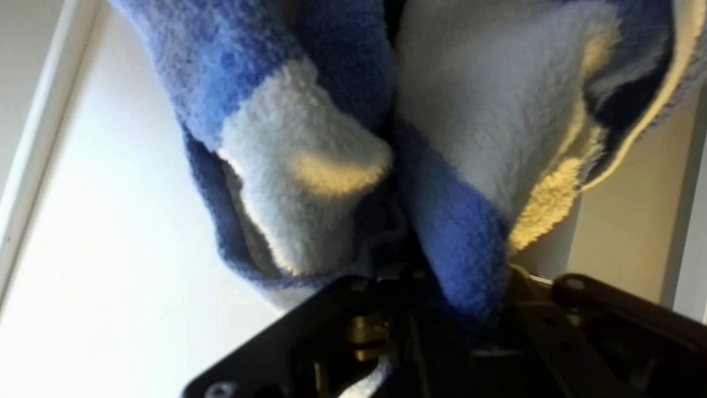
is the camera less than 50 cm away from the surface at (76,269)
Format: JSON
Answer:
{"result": false}
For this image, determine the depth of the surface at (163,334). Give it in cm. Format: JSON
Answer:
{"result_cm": 107.0}
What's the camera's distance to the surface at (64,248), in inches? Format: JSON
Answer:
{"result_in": 42.9}
